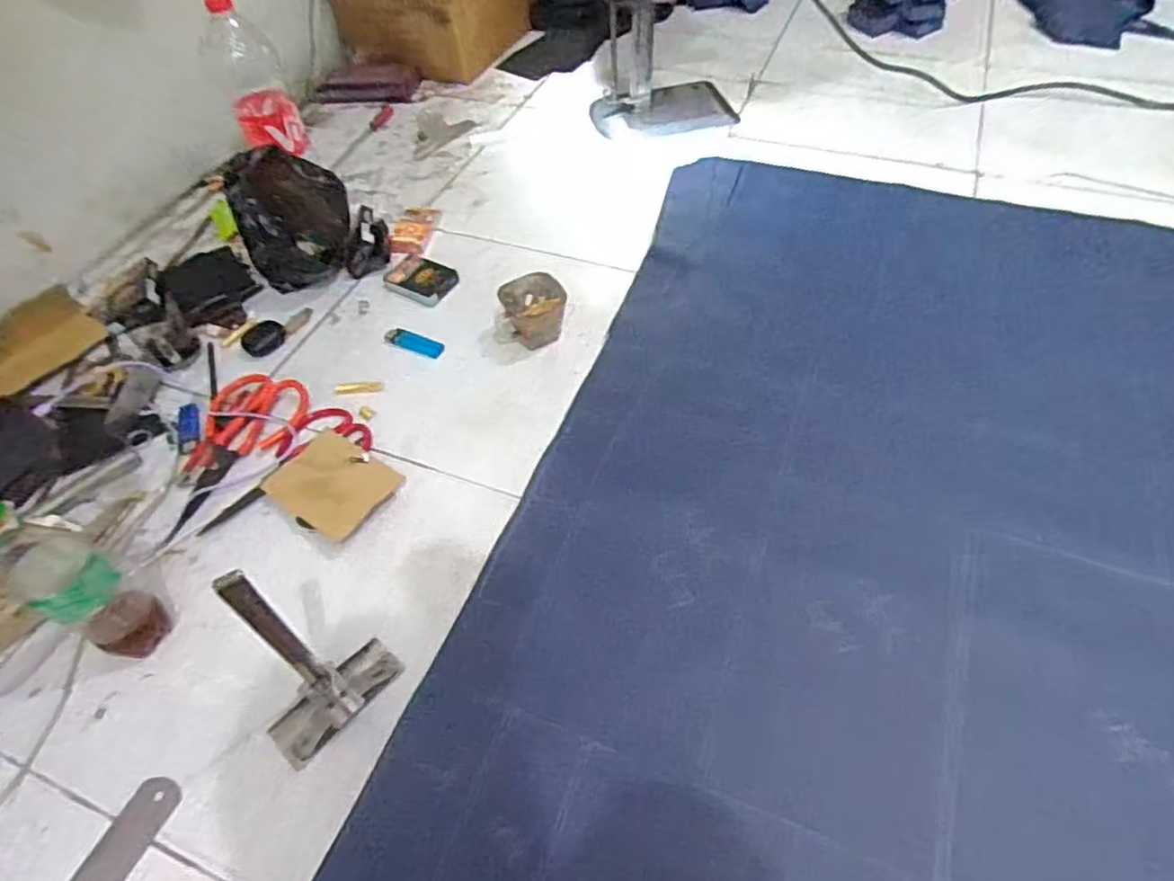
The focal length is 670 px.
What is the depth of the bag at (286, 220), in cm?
93.2
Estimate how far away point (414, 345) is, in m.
0.876
